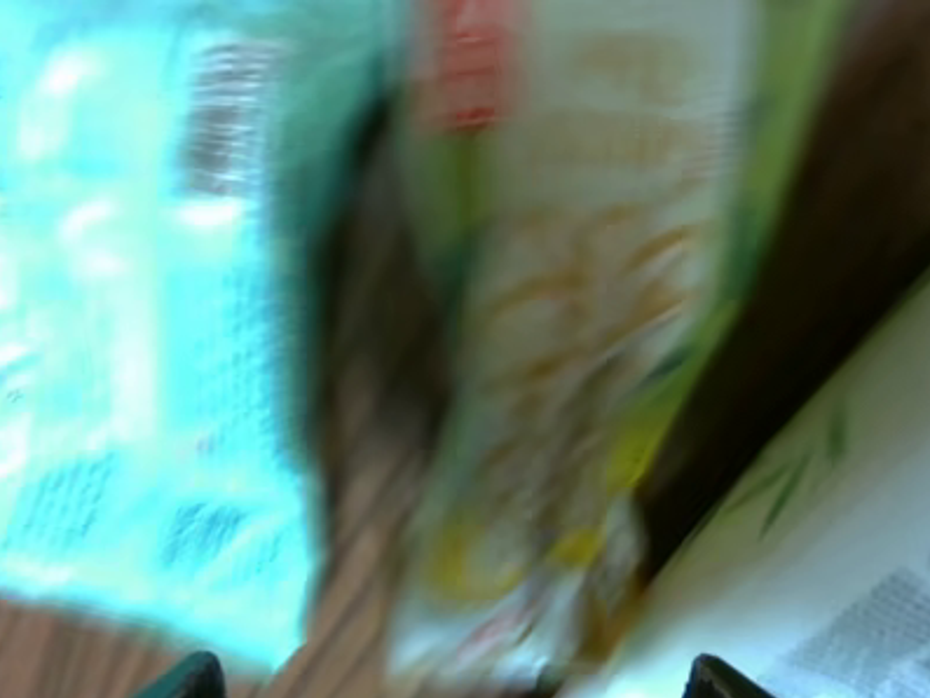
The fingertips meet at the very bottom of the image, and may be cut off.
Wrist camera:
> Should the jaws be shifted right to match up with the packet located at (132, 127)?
no
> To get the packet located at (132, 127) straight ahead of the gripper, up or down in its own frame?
Move up.
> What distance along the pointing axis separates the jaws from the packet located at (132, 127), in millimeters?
61 millimeters more.
